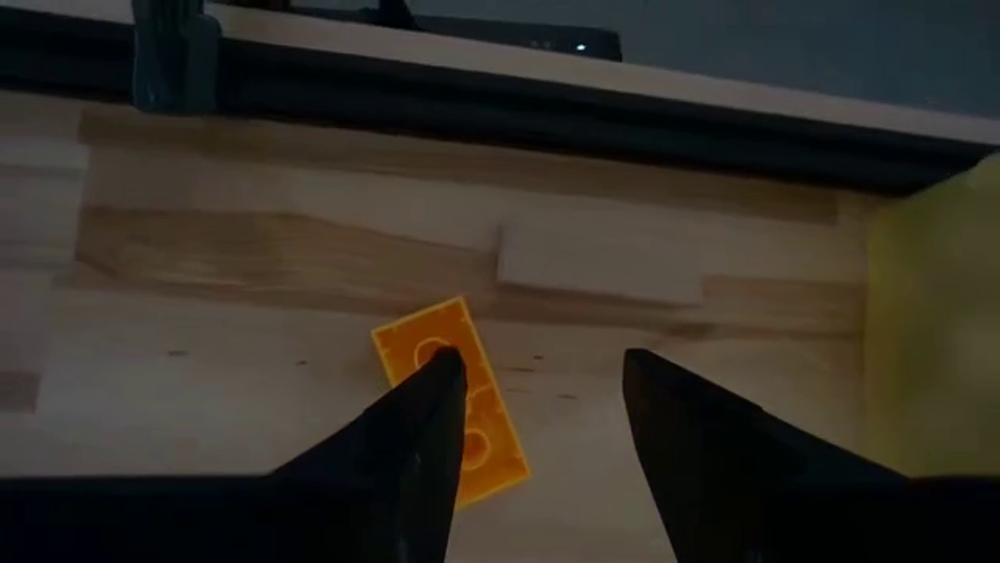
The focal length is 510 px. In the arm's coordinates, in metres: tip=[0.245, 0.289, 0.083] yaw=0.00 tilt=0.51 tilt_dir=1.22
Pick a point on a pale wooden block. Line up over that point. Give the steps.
Pale wooden block: at (599, 265)
Spot straight below the gripper: (490, 365)
Error right in the image ≈ 0.038 m
Error up in the image ≈ 0.036 m
Image right, in the arm's axes = (cos(yaw), sin(yaw)) = (cos(0.00), sin(0.00)) = (1.000, 0.000)
Image up, in the arm's axes = (-sin(yaw), cos(yaw)) = (0.000, 1.000)
Move = error right × image right + error up × image up = 0.038 × (1.000, 0.000) + 0.036 × (0.000, 1.000) = (0.038, 0.036) m
Target = tip + move = (0.245, 0.289) + (0.038, 0.036) = (0.283, 0.325) m
Length of the move = √(0.038² + 0.036²) = 0.052 m
Lined up before moving (within 0.02 m)? 0.052 ≥ 0.02, so no
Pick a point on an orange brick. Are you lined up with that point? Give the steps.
Orange brick: at (494, 435)
Spot straight below the gripper: (490, 365)
Error right in the image ≈ -0.002 m
Error up in the image ≈ -0.023 m
Image right, in the arm's axes = (cos(yaw), sin(yaw)) = (cos(0.00), sin(0.00)) = (1.000, 0.000)
Image up, in the arm's axes = (-sin(yaw), cos(yaw)) = (0.000, 1.000)
Move = error right × image right + error up × image up = -0.002 × (1.000, 0.000) + (-0.023) × (0.000, 1.000) = (-0.002, -0.023) m
Target = tip + move = (0.245, 0.289) + (-0.002, -0.023) = (0.243, 0.266) m
Length of the move = √((-0.002)² + (-0.023)²) = 0.023 m
Lined up (within 0.02 m)? 0.023 ≥ 0.02, so no
